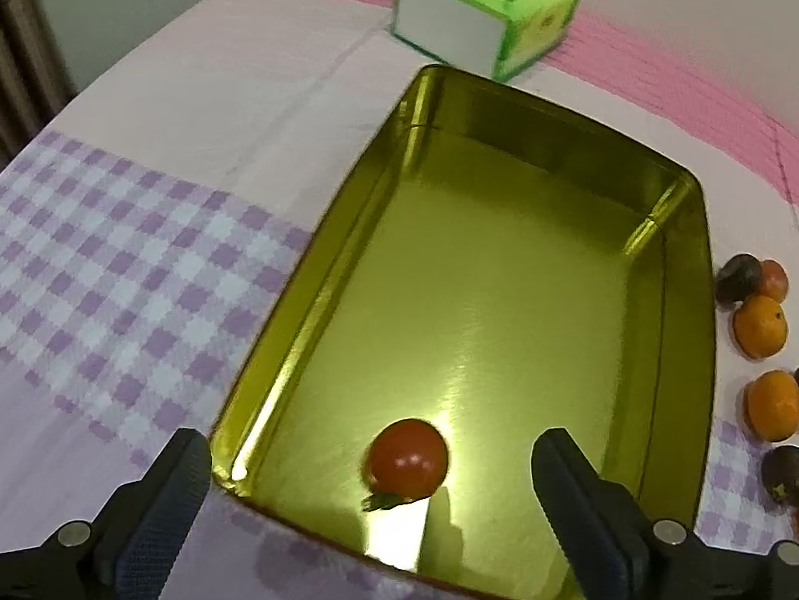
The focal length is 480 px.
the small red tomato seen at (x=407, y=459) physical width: 1.2 in
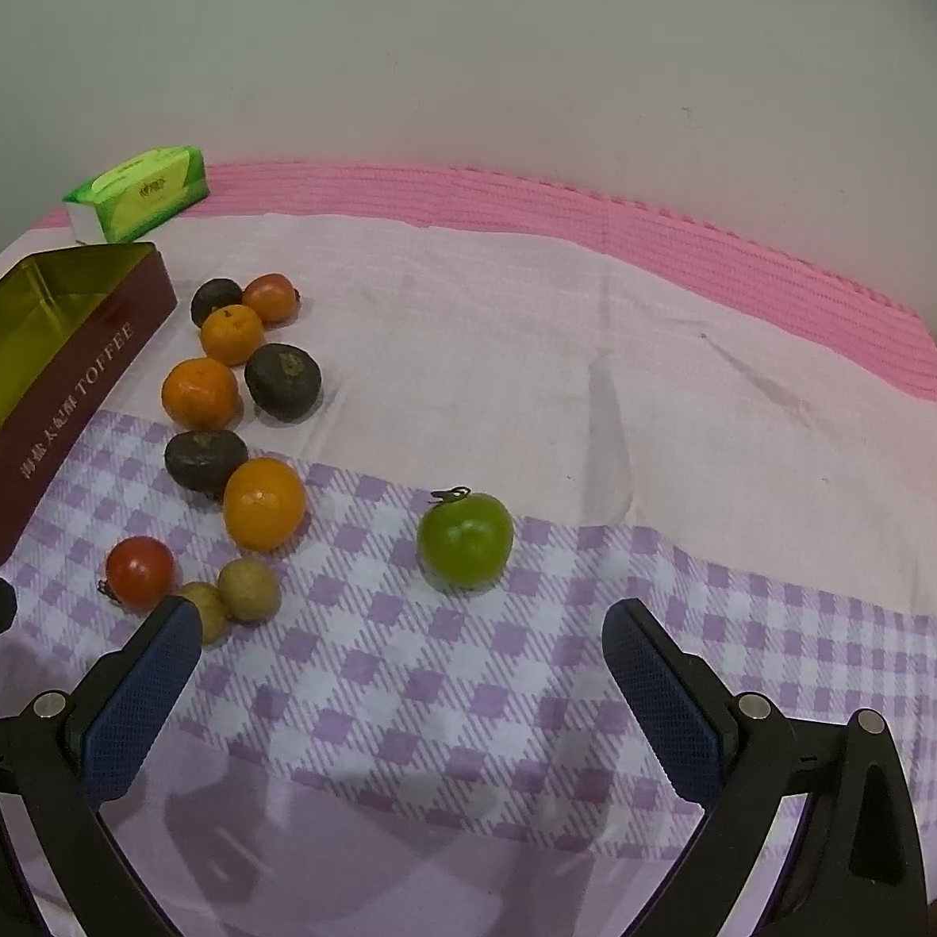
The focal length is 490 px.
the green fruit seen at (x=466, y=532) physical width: 1.4 in
